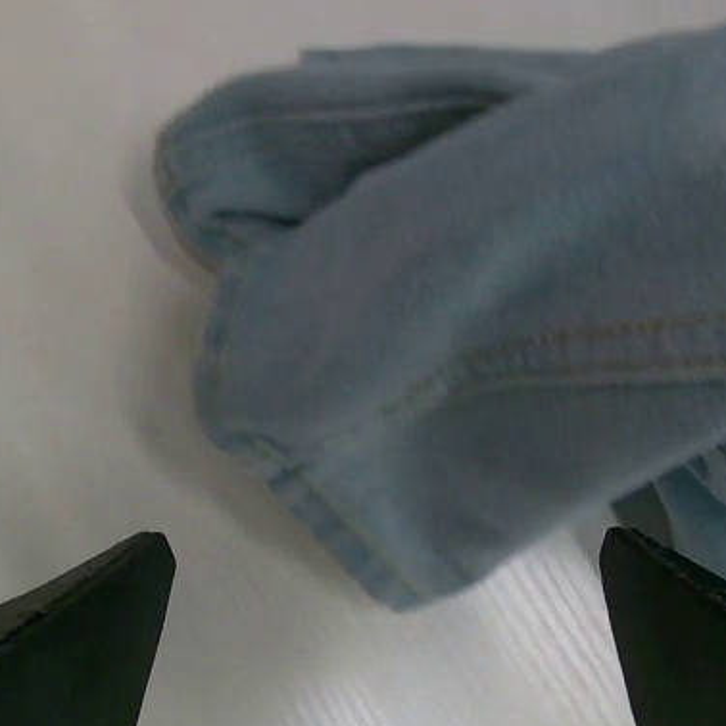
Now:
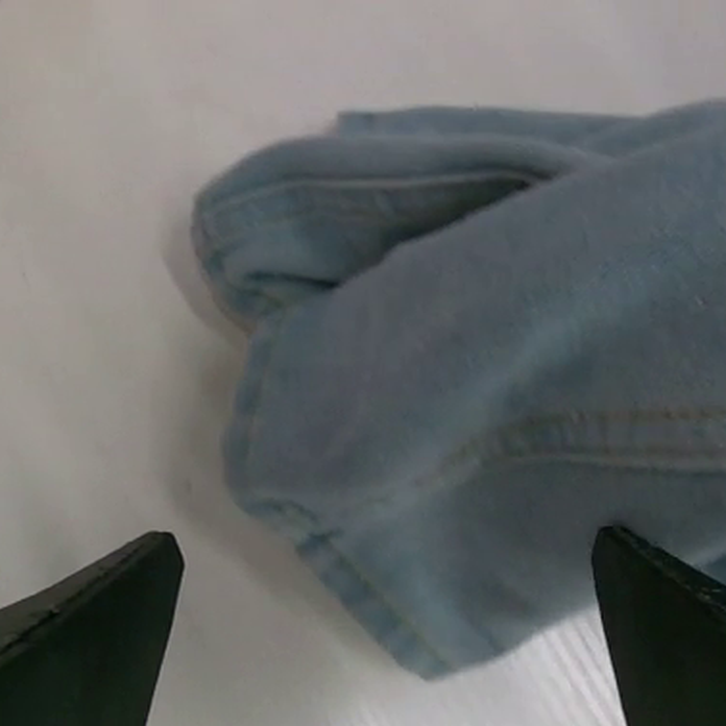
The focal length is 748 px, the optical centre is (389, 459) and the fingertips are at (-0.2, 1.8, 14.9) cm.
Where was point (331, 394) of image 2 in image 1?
[298, 327]
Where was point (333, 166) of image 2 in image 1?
[296, 97]
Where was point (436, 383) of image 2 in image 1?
[402, 310]
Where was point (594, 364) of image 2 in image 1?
[554, 285]
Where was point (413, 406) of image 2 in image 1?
[380, 334]
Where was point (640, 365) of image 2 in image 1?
[598, 283]
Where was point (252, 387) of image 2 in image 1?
[220, 323]
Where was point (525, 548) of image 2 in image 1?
[492, 476]
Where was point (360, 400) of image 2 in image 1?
[327, 331]
